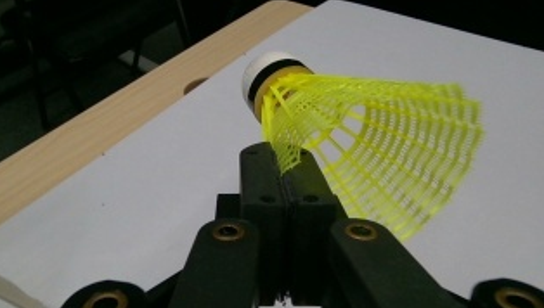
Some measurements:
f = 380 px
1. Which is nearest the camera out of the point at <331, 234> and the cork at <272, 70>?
the point at <331, 234>
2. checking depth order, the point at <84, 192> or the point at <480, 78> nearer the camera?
the point at <84, 192>
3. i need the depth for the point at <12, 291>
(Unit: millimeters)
204 millimeters
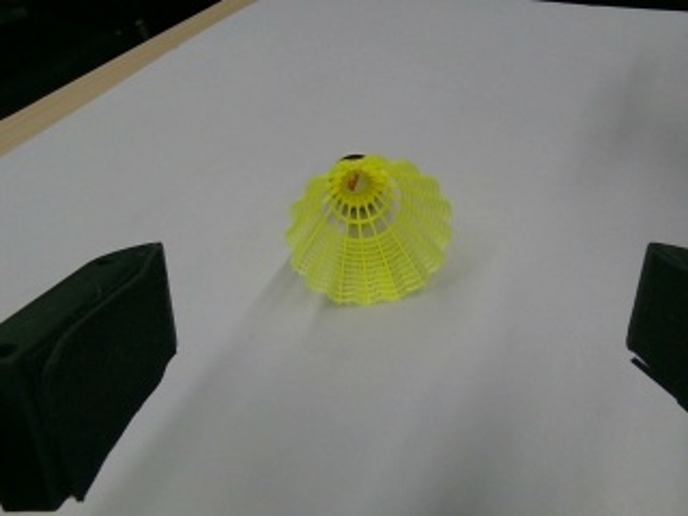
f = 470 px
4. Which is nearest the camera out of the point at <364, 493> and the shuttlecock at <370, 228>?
the point at <364, 493>
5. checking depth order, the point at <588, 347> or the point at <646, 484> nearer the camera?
the point at <646, 484>
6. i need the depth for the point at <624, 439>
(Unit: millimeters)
148 millimeters
